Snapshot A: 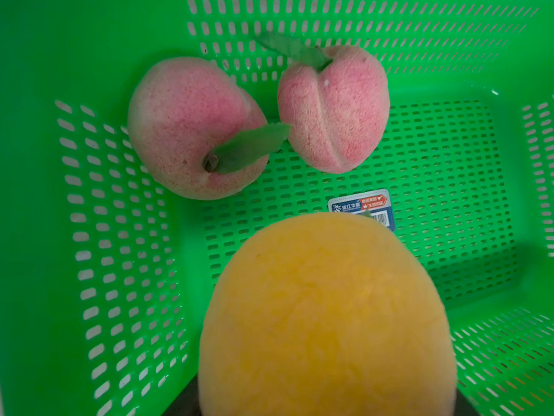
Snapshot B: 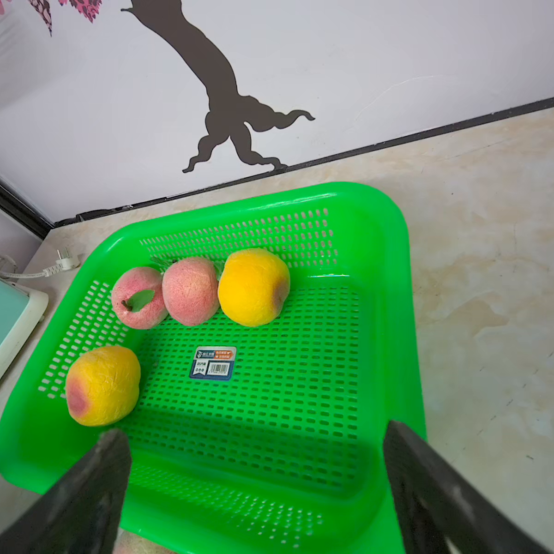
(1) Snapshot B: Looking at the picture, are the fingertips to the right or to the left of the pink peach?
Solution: right
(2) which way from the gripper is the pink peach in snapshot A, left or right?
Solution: left
